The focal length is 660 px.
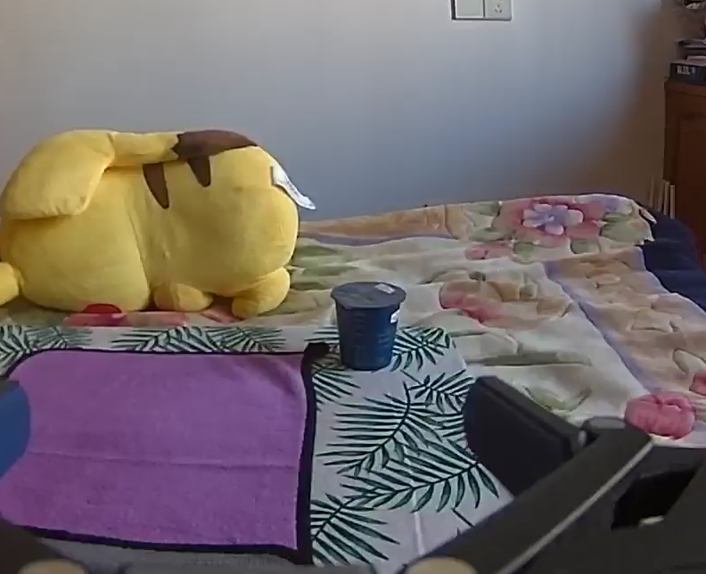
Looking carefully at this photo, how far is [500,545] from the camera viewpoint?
65 millimetres

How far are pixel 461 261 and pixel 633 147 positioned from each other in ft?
3.766

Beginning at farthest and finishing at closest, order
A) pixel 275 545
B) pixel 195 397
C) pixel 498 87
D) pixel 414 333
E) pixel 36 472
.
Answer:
pixel 498 87
pixel 414 333
pixel 195 397
pixel 36 472
pixel 275 545

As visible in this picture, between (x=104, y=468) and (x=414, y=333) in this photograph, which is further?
(x=414, y=333)

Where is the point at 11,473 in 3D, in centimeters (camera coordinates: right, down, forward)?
(-23.2, 13.6, 40.4)

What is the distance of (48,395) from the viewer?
0.515 m

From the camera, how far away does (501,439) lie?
0.371 ft

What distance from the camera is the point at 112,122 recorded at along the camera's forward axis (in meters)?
1.680

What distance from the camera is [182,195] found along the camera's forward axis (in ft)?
2.463

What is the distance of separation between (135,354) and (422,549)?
352 millimetres

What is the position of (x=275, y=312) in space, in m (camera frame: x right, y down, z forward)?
(-0.091, 0.030, 0.779)

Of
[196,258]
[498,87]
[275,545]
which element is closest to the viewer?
[275,545]

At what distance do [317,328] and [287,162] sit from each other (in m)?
1.145

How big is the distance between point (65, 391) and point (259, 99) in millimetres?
1307

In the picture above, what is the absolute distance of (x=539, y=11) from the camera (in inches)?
64.68

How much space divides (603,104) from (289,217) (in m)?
1.316

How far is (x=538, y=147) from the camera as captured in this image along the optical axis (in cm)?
176.8

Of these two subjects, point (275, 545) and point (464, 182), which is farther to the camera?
point (464, 182)

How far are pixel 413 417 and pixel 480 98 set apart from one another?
4.518ft

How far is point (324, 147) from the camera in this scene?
174.0 cm

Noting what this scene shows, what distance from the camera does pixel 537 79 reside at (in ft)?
5.594

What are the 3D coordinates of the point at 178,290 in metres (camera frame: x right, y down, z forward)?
(-0.205, 0.005, 0.763)
